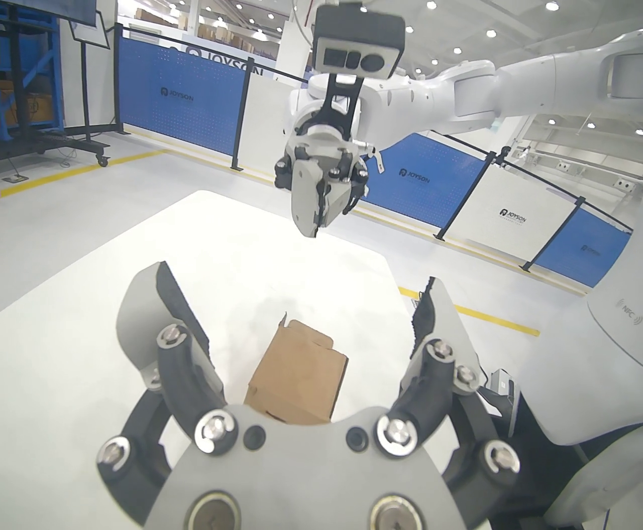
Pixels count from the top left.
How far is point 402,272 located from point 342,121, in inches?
82.0 inches

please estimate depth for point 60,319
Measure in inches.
10.5 inches

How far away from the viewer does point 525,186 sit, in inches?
112.9 inches

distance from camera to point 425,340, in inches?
3.4 inches

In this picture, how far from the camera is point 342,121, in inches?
10.2 inches

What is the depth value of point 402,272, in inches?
85.2 inches

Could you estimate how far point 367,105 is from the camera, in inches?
12.7 inches

